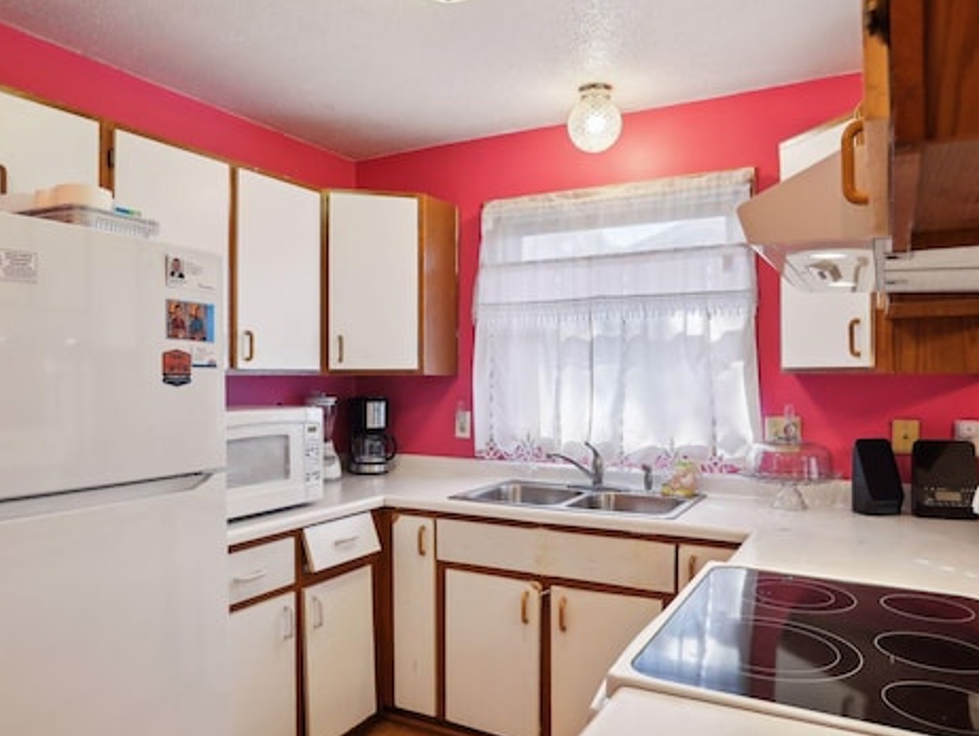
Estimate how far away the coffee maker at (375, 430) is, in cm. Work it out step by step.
Endpoints: (372, 396), (372, 474)
Physical size ≈ 34.5 cm
Size in the image = 474 - 396 = 78 px
Focal length ≈ 760 px
Depth = focal length · physical size / size in the image = 760 · 34.5 / 78 = 336.2 cm
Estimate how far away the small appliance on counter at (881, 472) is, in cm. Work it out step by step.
Endpoints: (876, 437), (876, 516)
Physical size ≈ 24.4 cm
Size in the image = 516 - 437 = 79 px
Depth = focal length · physical size / size in the image = 760 · 24.4 / 79 = 234.7 cm
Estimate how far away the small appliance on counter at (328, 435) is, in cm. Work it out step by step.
Endpoints: (321, 393), (327, 481)
Physical size ≈ 36.3 cm
Size in the image = √((327 - 321)² + (481 - 393)²) = 88 px
Depth = focal length · physical size / size in the image = 760 · 36.3 / 88 = 313.5 cm
